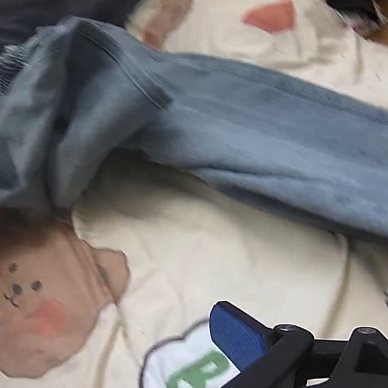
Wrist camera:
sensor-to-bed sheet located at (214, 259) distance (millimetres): 306
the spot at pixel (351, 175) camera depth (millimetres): 304
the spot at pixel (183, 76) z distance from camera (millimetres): 440
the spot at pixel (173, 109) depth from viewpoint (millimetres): 369
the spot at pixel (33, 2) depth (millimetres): 509
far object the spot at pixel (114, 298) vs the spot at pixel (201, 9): spot at pixel (201, 9)
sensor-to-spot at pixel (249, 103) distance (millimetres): 400
